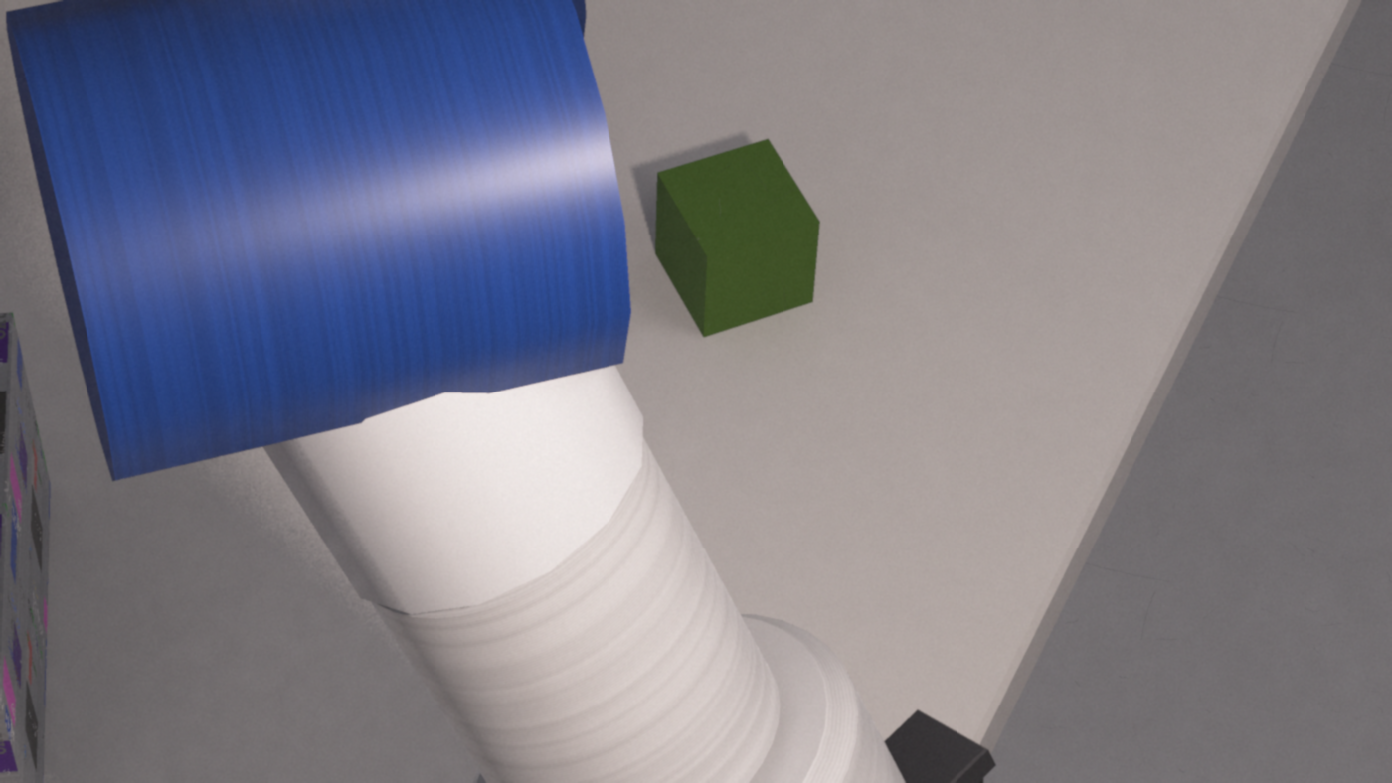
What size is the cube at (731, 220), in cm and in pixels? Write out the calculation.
Physical size: about 5.0 cm
Edges: (711, 156), (763, 317)
Apparent size = sqrt((763 - 711)^2 + (317 - 156)^2) = 169 px
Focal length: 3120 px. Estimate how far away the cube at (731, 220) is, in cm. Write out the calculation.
Depth = focal length * physical size / apparent size = 3120 * 5.0 / 169 = 92.3 cm
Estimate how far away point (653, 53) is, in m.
0.998
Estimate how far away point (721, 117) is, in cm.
98.0
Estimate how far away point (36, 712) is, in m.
0.815
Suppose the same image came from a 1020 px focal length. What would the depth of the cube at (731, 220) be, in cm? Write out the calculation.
Depth = focal length * physical size / apparent size = 1020 * 5.0 / 169 = 30.2 cm
